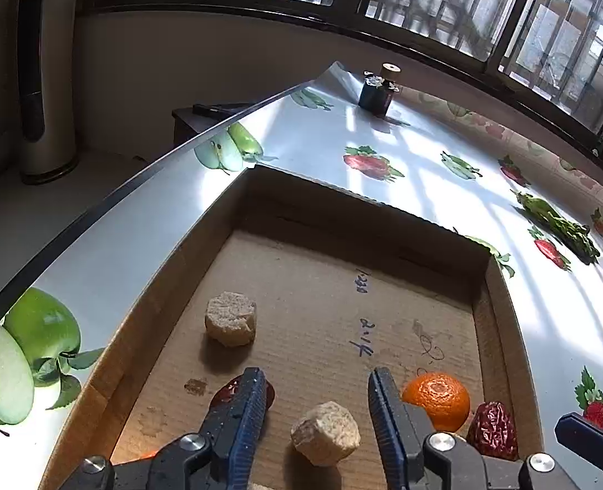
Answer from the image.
depth gap pixel 273,7 vs pixel 295,405:
102.7 centimeters
viewer distance to pixel 329,368:
17.1 centimeters
pixel 76,454 ↔ pixel 329,368 distance:
13.1 centimeters
depth of pixel 424,393:
14.2 centimeters
camera-nearest of pixel 76,454 and pixel 324,191:
pixel 76,454
